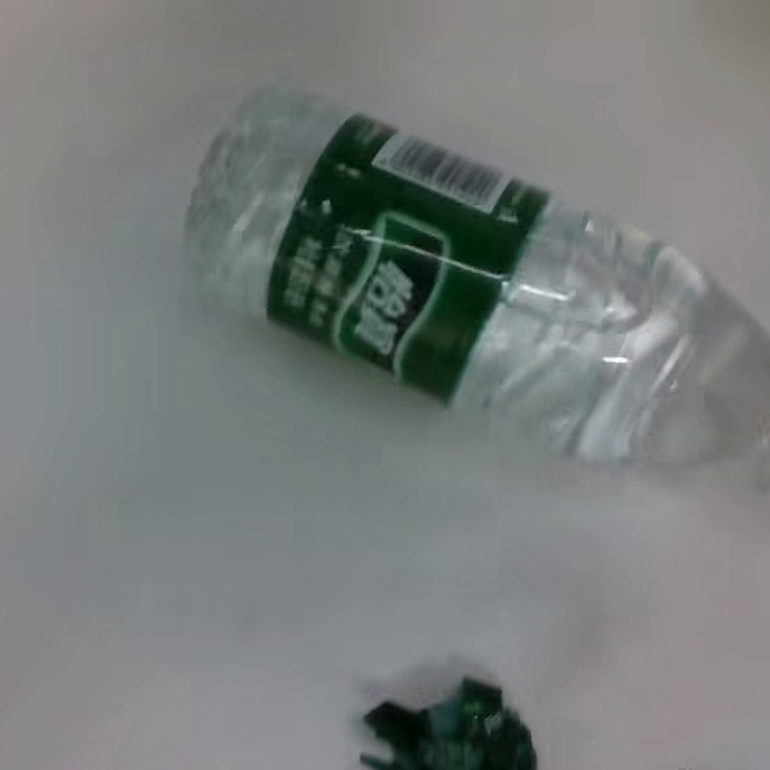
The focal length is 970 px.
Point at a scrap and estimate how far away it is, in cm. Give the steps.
Location: (454, 737)
Edges: (364, 723), (523, 723)
Span in pixels = 523 − 364 = 159 px
True span ≈ 4.0 cm
Distance from the camera = focal length × true span ÷ span in pixels = 970 × 4.0 ÷ 159 = 24.4 cm
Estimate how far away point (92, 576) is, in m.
0.264
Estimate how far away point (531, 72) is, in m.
0.312
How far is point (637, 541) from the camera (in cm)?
26.2
